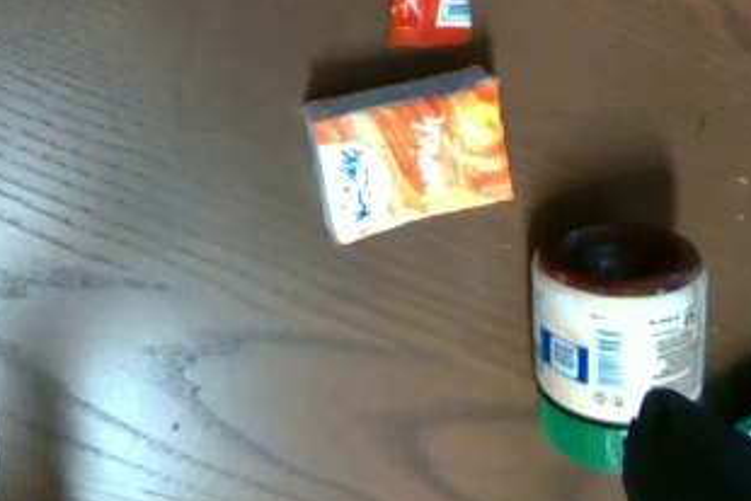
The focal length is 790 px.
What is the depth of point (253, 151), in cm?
31.7
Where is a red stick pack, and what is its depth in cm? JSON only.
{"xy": [420, 18], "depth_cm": 30.4}
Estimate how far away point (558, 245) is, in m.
0.335
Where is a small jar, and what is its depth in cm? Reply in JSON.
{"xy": [618, 277], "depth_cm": 30.2}
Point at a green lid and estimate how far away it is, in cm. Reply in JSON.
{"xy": [585, 441], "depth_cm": 32.1}
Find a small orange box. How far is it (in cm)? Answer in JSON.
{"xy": [408, 141], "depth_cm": 29.3}
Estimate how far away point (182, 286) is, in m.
0.329
